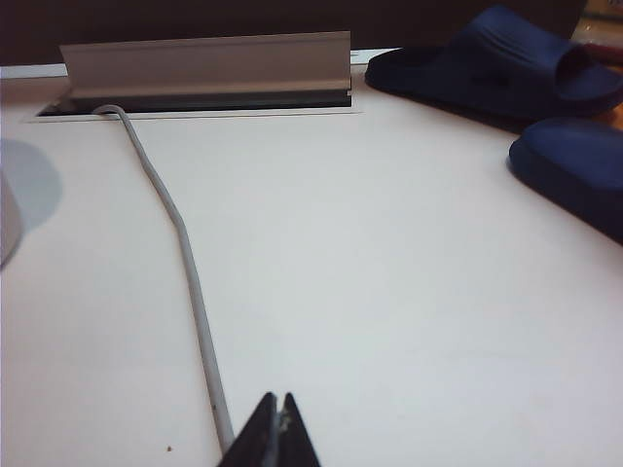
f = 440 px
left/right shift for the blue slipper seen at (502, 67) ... 17.2 cm right
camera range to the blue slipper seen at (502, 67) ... 40.9 cm
